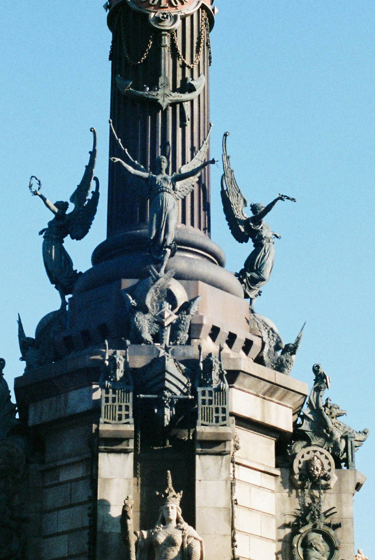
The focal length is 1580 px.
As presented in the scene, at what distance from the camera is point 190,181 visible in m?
32.3

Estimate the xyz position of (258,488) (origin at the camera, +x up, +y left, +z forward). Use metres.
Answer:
(-3.96, -1.35, 30.00)

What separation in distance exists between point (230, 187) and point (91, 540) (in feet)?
28.3

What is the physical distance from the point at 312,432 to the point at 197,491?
4.25 m

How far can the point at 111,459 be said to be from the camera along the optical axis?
28065 millimetres

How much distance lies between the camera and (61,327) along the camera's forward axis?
31.9 meters

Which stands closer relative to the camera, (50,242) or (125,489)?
(125,489)

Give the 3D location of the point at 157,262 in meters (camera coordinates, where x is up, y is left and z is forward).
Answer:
(0.33, 0.59, 30.76)

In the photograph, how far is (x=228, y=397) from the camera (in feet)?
94.1

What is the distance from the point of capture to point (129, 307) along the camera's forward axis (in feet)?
98.7

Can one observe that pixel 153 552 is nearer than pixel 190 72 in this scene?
Yes

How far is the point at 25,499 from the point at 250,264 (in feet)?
22.4

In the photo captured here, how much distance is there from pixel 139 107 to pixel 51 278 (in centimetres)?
401

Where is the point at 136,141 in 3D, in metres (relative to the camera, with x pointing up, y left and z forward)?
(2.88, 1.06, 32.70)

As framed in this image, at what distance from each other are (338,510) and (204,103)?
356 inches

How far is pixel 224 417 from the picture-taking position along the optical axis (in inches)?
1112

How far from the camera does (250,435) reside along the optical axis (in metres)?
30.1

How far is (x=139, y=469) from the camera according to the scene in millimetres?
28732

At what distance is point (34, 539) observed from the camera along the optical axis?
29.9m

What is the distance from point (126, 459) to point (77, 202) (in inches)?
283
